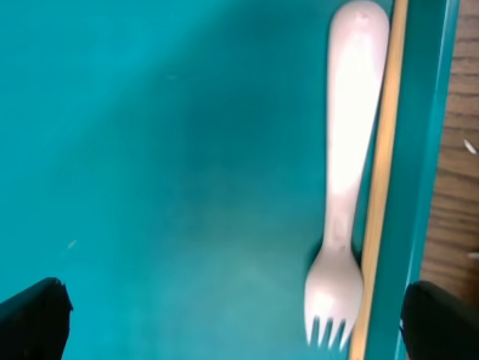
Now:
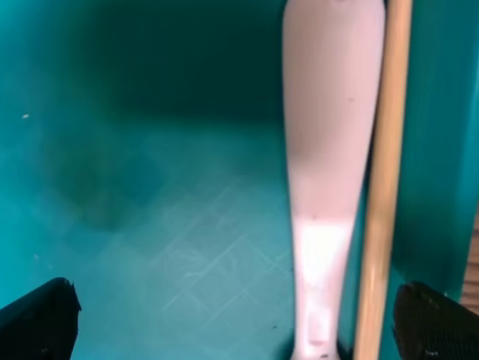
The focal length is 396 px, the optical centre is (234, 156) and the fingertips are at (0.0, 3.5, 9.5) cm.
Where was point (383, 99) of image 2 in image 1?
[387, 79]
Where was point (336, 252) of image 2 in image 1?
[353, 174]
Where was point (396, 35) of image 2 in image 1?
[396, 40]
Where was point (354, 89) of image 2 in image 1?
[370, 72]
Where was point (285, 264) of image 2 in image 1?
[320, 185]
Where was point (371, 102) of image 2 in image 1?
[379, 81]
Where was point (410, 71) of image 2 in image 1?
[404, 63]
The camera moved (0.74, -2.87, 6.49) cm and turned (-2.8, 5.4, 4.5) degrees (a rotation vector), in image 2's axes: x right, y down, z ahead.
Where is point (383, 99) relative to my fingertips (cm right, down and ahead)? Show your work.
Match in image 1: (387, 79)
Lens distortion: small
Corrected for the turn = (387, 79) rotated by (2.8, -5.4, -4.5) degrees = (340, 51)
Shift in y = 51 − 99 = -48 px
Pixels from centre = 51 − 156 = -105 px
Depth = (focal length × move down − pixels from centre × move ahead) / shift = (396 × (-2.87) − (-105) × 6.49) / (-48) = (-1136.52 − (-681.45)) / (-48) = -455.07 / (-48) = 9.5 cm
Right of the camera = (x − centre x) × depth / focal length = (383 − 234) × 9.5 / 396 = 3.6 cm
Down from the camera = (y − centre y) × depth / focal length = (99 − 156) × 9.5 / 396 = -1.4 cm
From the fingertips = (right, down, depth) − fingertips = (3.6, -1.4, 9.5) − (0.0, 3.5, 9.5) = (3.6, -4.9, 0.0) cm
Would the fingertips close on that exact spot? no
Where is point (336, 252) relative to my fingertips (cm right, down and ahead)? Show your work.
Match in image 1: (353, 174)
Lens distortion: small
Corrected for the turn = (353, 174) rotated by (2.8, -5.4, -4.5) degrees = (314, 147)
Shift in y = 147 − 252 = -105 px
Pixels from centre = 147 − 156 = -9 px
Depth = (focal length × move down − pixels from centre × move ahead) / shift = (396 × (-2.87) − (-9) × 6.49) / (-105) = (-1136.52 − (-58.41)) / (-105) = -1078.11 / (-105) = 10.3 cm
Right of the camera = (x − centre x) × depth / focal length = (336 − 234) × 10.3 / 396 = 2.7 cm
Down from the camera = (y − centre y) × depth / focal length = (252 − 156) × 10.3 / 396 = 2.5 cm
From the fingertips = (right, down, depth) − fingertips = (2.7, 2.5, 10.3) − (0.0, 3.5, 9.5) = (2.7, -1.0, 0.8) cm
Would the fingertips close on that exact spot? maybe
